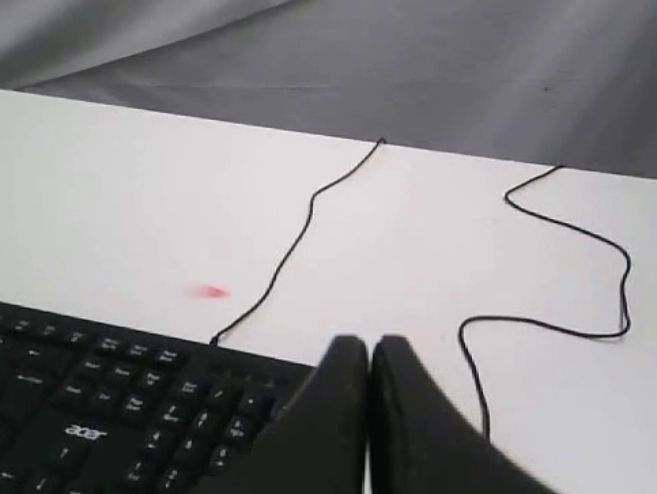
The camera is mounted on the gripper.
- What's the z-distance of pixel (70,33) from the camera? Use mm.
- Its depth is about 1210 mm.
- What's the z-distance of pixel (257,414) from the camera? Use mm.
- Its depth is about 380 mm.
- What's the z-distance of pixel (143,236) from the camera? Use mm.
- Its depth is about 562 mm.
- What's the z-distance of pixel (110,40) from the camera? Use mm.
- Its depth is about 1212 mm.
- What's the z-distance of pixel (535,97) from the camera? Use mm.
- Its depth is about 1150 mm.
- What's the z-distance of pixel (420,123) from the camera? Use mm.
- Its depth is about 1212 mm.
